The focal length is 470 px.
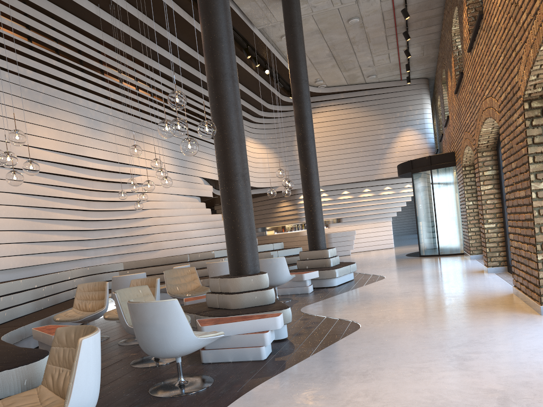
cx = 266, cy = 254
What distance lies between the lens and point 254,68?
13.5 m

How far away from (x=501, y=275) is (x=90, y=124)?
7.70m

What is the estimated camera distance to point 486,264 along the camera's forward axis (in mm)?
8556

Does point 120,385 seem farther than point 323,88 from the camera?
No

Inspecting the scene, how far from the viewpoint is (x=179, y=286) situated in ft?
25.1

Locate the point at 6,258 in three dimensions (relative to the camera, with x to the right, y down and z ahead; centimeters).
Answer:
(-362, 6, 651)

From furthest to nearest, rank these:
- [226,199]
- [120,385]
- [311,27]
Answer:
[311,27] → [226,199] → [120,385]

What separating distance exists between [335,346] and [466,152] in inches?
301

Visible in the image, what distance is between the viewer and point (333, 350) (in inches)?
173

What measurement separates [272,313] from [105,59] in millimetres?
7081

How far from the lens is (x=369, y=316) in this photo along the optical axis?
5.78 m

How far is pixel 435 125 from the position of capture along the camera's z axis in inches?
825

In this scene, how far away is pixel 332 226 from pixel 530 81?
46.5ft

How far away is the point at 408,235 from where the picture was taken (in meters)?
31.5

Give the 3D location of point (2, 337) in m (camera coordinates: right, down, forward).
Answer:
(-2.92, 0.92, 5.18)

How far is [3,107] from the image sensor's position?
262 inches

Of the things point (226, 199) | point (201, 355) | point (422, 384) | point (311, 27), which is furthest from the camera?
point (311, 27)

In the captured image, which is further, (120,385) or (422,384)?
(120,385)

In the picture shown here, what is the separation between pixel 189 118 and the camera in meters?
12.3

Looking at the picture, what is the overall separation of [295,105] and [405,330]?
244 inches

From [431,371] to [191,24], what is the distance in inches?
359

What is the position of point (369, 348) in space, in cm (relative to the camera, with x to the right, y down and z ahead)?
(96, 87, 433)

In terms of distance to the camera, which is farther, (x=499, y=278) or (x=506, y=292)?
(x=499, y=278)
